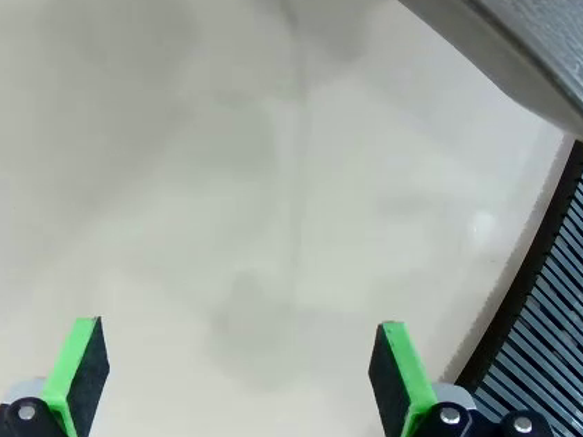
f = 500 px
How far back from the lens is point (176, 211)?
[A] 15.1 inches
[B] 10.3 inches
[B] 10.3 inches
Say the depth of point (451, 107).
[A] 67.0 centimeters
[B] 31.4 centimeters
[B] 31.4 centimeters
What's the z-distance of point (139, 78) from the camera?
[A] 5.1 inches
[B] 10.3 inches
[B] 10.3 inches
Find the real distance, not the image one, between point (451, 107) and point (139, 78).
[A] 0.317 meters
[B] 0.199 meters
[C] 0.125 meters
[B] 0.199 meters
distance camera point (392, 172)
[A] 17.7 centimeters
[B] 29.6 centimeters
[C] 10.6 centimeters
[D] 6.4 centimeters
[B] 29.6 centimeters
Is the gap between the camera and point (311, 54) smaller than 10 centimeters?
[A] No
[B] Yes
[A] No
